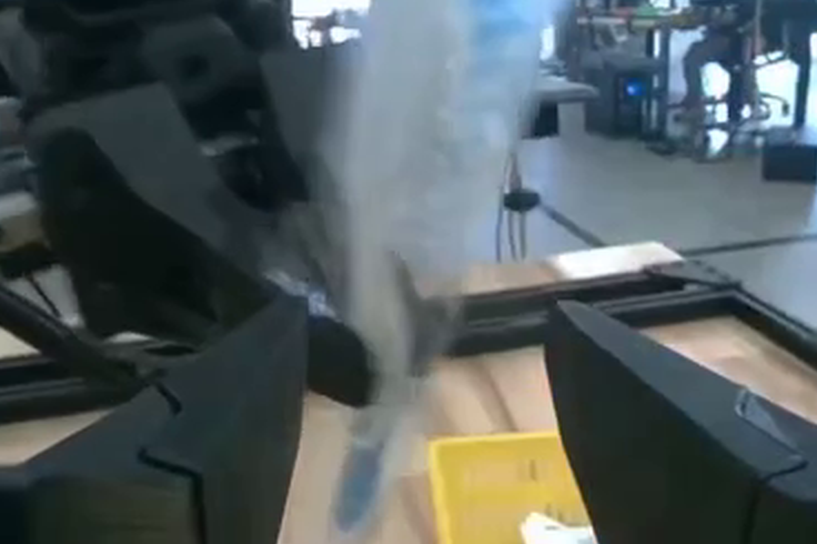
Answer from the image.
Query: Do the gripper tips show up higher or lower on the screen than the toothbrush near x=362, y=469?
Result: higher
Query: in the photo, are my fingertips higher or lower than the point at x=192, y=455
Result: higher
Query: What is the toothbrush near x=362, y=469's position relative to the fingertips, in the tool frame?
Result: left by 1.2 centimetres, then down by 3.5 centimetres, then forward by 0.9 centimetres
